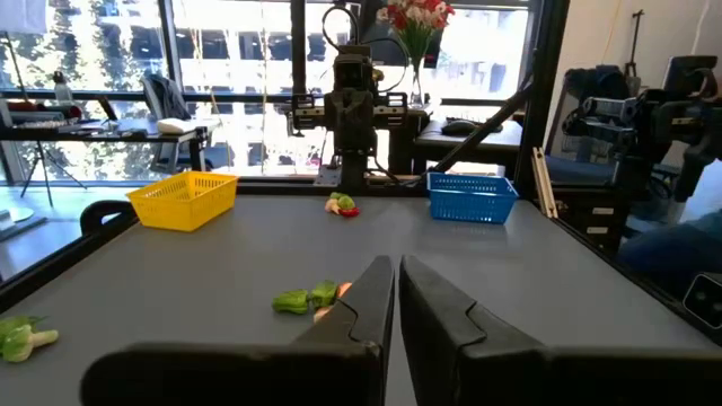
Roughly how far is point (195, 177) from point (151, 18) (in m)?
2.901

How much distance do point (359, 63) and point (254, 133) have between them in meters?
2.830

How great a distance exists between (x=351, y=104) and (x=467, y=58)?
3.168 metres

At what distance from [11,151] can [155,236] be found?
3.492 meters

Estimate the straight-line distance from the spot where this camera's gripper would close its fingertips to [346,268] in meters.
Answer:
0.370

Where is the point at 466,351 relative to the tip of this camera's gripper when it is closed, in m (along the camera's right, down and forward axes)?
(0.006, 0.003, -0.053)

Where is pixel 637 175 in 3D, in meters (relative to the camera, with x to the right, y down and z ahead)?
(0.575, -0.066, 0.760)

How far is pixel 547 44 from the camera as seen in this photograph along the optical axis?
2.164 feet

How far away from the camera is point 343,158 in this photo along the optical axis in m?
0.737

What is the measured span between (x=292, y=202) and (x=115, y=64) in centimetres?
305.6

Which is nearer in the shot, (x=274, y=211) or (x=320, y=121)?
(x=320, y=121)

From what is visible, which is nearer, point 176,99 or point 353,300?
point 353,300

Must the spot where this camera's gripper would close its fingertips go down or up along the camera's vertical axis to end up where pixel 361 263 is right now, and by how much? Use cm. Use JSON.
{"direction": "down", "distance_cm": 5.6}

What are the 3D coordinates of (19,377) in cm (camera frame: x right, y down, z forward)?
(-27.8, 13.8, 29.3)

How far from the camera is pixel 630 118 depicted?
2.364ft

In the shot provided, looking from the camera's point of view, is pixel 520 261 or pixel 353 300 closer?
pixel 353 300

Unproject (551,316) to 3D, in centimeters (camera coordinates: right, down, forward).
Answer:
(20.0, 11.8, 39.0)

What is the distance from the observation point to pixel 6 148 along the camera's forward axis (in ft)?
9.528

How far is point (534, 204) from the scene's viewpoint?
0.734 meters

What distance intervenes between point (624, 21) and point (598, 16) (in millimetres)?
196

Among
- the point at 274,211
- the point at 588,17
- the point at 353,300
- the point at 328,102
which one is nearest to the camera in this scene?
the point at 353,300

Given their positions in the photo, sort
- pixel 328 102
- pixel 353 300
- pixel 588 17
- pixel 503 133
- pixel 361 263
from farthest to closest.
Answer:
pixel 588 17, pixel 503 133, pixel 328 102, pixel 361 263, pixel 353 300

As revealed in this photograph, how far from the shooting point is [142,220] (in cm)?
56.7

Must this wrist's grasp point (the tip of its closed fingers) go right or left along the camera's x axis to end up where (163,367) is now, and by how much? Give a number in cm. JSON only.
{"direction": "left", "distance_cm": 2.9}

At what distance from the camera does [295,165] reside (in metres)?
3.196

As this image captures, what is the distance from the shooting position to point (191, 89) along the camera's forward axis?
119.68 inches

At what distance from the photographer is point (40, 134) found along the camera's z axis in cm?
178.9
